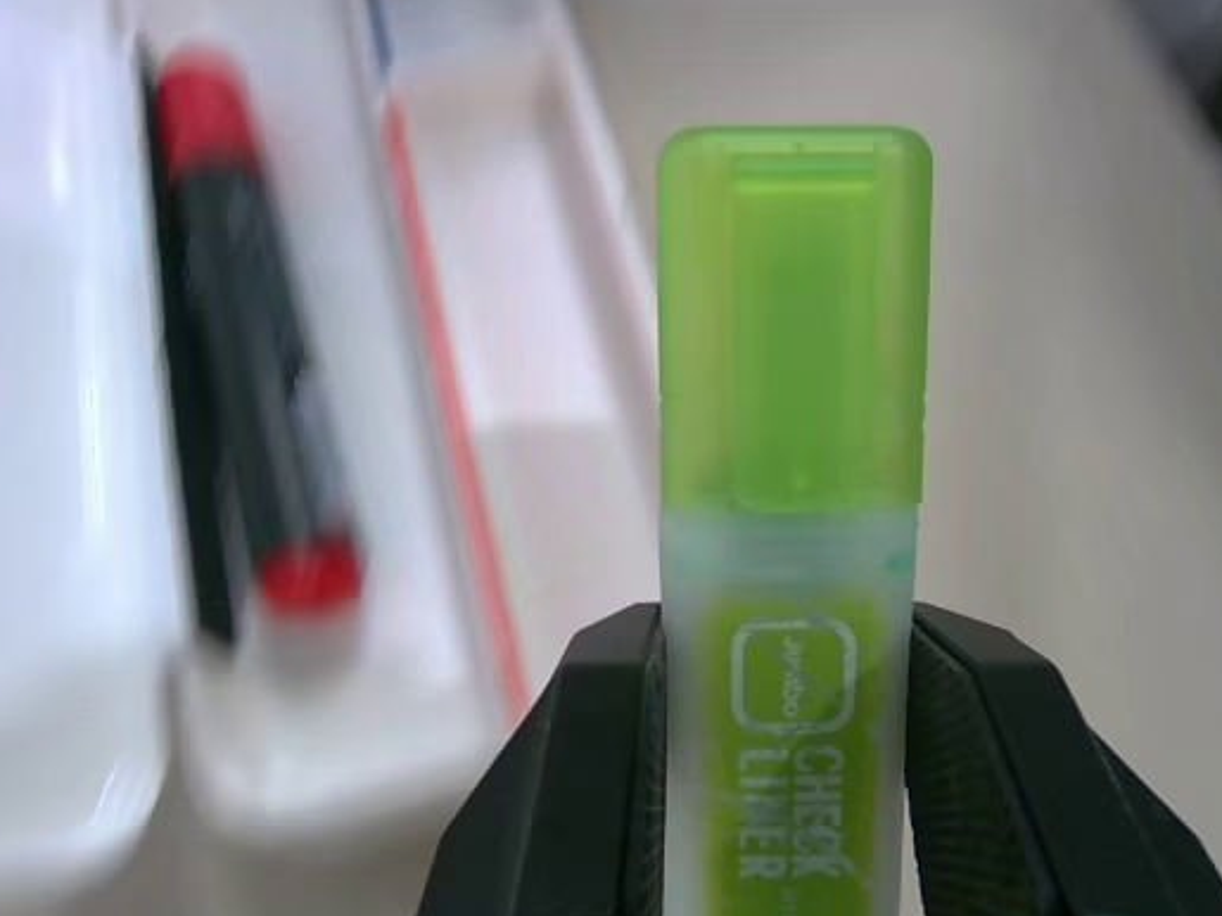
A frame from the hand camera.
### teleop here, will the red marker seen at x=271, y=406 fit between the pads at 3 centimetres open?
yep

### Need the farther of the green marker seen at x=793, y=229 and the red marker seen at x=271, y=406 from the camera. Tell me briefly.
The red marker.

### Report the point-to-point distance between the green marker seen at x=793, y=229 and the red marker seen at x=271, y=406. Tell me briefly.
About 10.3 centimetres apart.

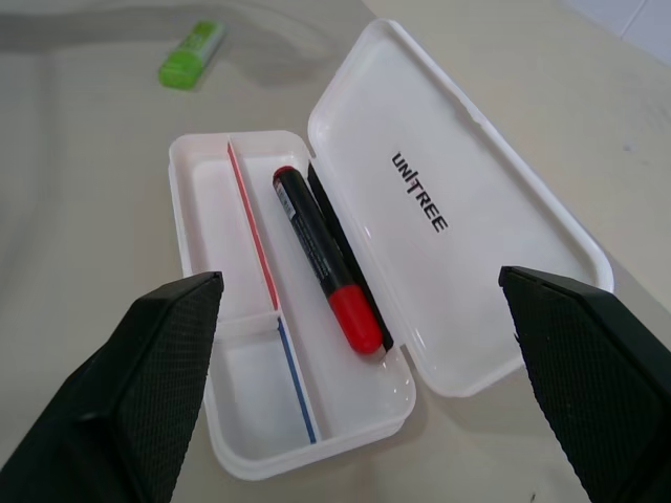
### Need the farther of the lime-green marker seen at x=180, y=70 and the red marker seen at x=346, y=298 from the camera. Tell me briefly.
The lime-green marker.

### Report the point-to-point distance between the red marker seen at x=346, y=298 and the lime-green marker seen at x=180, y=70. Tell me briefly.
About 23.0 centimetres apart.

